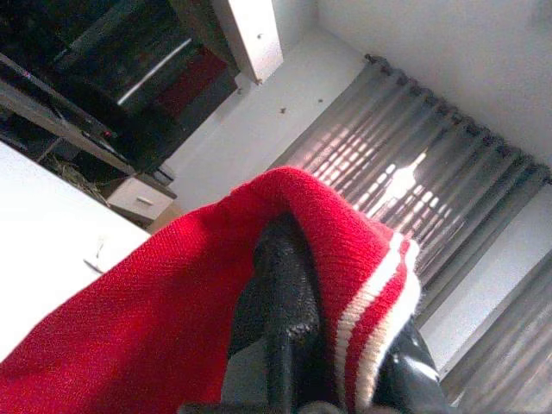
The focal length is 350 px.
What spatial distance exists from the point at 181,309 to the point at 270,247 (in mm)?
45

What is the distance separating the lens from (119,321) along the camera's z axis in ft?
0.31

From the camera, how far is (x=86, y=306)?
3.73 inches

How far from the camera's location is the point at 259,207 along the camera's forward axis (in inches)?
3.69

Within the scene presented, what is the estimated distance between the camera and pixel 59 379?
0.09 metres

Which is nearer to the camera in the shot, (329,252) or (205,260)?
(329,252)

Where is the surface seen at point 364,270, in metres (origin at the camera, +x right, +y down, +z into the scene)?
(0.015, 0.010, 0.058)

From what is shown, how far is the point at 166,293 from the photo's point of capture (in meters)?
0.10

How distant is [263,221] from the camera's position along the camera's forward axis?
0.311 ft

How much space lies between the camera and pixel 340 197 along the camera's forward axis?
7.3 cm

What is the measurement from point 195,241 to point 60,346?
4.5 cm

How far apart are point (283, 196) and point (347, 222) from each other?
2.1 centimetres

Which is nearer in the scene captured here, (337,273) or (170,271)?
(337,273)

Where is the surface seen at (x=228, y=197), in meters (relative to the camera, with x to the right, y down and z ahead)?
(-0.013, -0.003, 0.099)

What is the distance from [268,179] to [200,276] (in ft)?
0.11

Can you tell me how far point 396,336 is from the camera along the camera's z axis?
57 mm

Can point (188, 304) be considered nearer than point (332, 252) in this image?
No

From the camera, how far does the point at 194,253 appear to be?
0.10 meters

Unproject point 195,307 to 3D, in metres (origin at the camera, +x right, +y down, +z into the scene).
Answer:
(-0.023, 0.028, 0.099)
